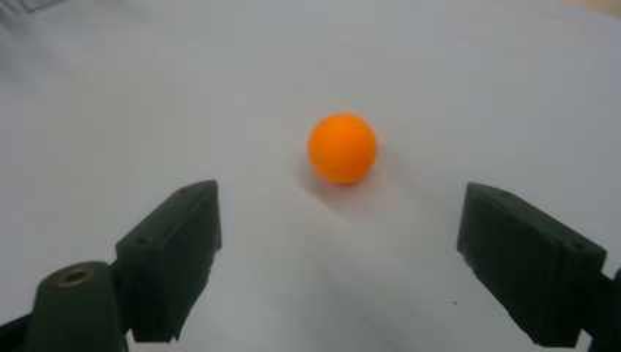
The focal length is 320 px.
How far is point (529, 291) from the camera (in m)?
0.071
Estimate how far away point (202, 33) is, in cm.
29.8
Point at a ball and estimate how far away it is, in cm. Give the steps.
Location: (341, 148)
Opposite edges: (342, 113), (342, 185)
Span in the image = 185 - 113 = 72 px
Actual span ≈ 4.1 cm
Depth = focal length × actual span / span in the image = 320 × 4.1 / 72 = 18.2 cm
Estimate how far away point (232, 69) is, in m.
0.267
